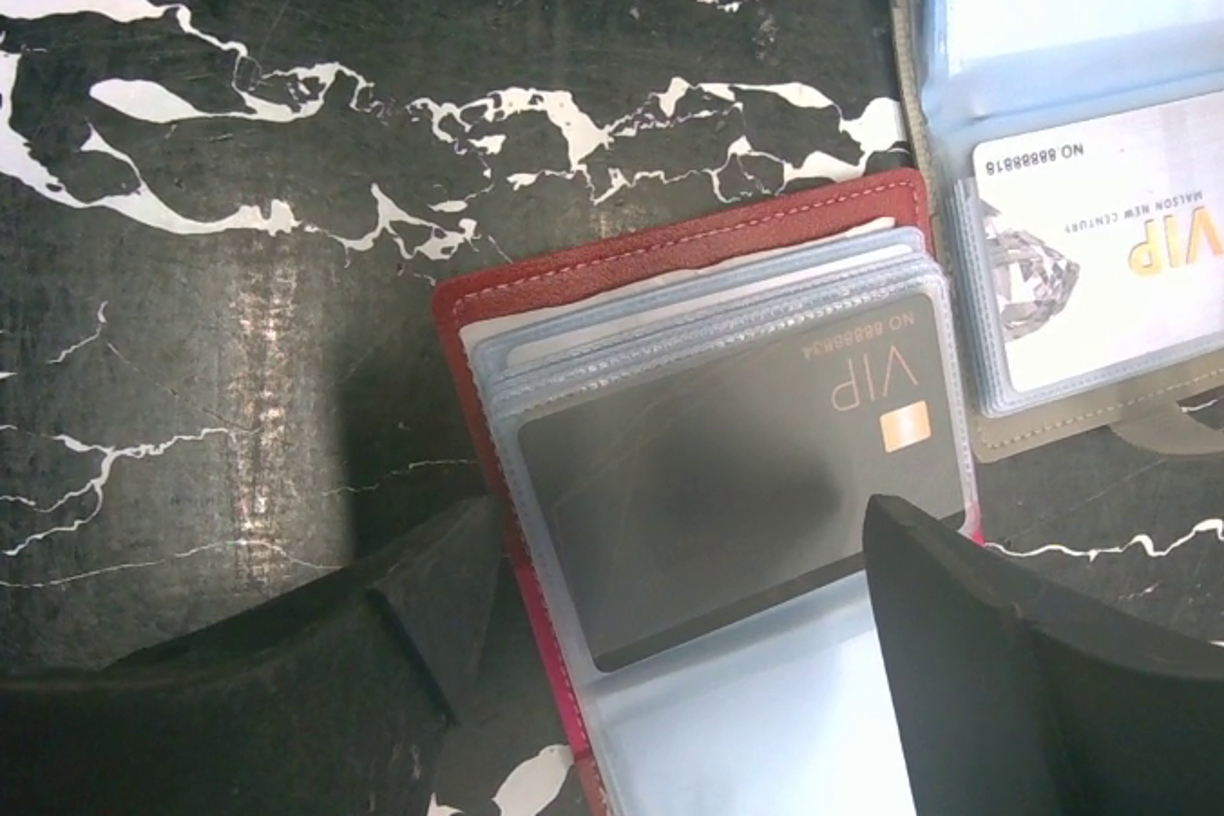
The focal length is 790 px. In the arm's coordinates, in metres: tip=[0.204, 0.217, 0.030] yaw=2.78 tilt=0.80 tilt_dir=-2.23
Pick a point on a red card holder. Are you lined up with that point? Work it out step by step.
Red card holder: at (466, 357)
Spot straight below the gripper: (649, 502)
Error right in the image ≈ -0.032 m
Error up in the image ≈ 0.028 m
Image right, in the arm's axes = (cos(yaw), sin(yaw)) = (cos(2.78), sin(2.78)) = (-0.935, 0.354)
Image up, in the arm's axes = (-sin(yaw), cos(yaw)) = (-0.354, -0.935)
Move = error right × image right + error up × image up = -0.032 × (-0.935, 0.354) + 0.028 × (-0.354, -0.935) = (0.020, -0.038) m
New position = tip + move = (0.204, 0.217) + (0.020, -0.038) = (0.224, 0.179) m
Length of the move = √(0.020² + (-0.038)²) = 0.043 m
Lined up (within 0.02 m)? 0.043 ≥ 0.02, so no
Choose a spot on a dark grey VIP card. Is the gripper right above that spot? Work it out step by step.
Dark grey VIP card: at (739, 465)
Spot straight below the gripper: (649, 502)
Error right in the image ≈ 0.018 m
Error up in the image ≈ 0.006 m
Image right, in the arm's axes = (cos(yaw), sin(yaw)) = (cos(2.78), sin(2.78)) = (-0.935, 0.354)
Image up, in the arm's axes = (-sin(yaw), cos(yaw)) = (-0.354, -0.935)
Move = error right × image right + error up × image up = 0.018 × (-0.935, 0.354) + 0.006 × (-0.354, -0.935) = (-0.019, 0.001) m
New position = tip + move = (0.204, 0.217) + (-0.019, 0.001) = (0.185, 0.218) m
Length of the move = √((-0.019)² + 0.001²) = 0.019 m
Lined up (within 0.02 m)? 0.019 < 0.02, so yes
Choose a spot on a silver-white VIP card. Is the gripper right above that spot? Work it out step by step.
Silver-white VIP card: at (1136, 239)
Spot straight below the gripper: (649, 502)
Error right in the image ≈ 0.113 m
Error up in the image ≈ 0.051 m
Image right, in the arm's axes = (cos(yaw), sin(yaw)) = (cos(2.78), sin(2.78)) = (-0.935, 0.354)
Image up, in the arm's axes = (-sin(yaw), cos(yaw)) = (-0.354, -0.935)
Move = error right × image right + error up × image up = 0.113 × (-0.935, 0.354) + 0.051 × (-0.354, -0.935) = (-0.124, -0.008) m
New position = tip + move = (0.204, 0.217) + (-0.124, -0.008) = (0.080, 0.209) m
Length of the move = √((-0.124)² + (-0.008)²) = 0.124 m
Lined up (within 0.02 m)? 0.124 ≥ 0.02, so no
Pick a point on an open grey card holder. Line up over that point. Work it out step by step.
Open grey card holder: at (1172, 411)
Spot straight below the gripper: (649, 502)
Error right in the image ≈ 0.143 m
Error up in the image ≈ 0.010 m
Image right, in the arm's axes = (cos(yaw), sin(yaw)) = (cos(2.78), sin(2.78)) = (-0.935, 0.354)
Image up, in the arm's axes = (-sin(yaw), cos(yaw)) = (-0.354, -0.935)
Move = error right × image right + error up × image up = 0.143 × (-0.935, 0.354) + 0.010 × (-0.354, -0.935) = (-0.137, 0.041) m
New position = tip + move = (0.204, 0.217) + (-0.137, 0.041) = (0.067, 0.258) m
Length of the move = √((-0.137)² + 0.041²) = 0.143 m
Lined up before the move (within 0.02 m)? 0.143 ≥ 0.02, so no
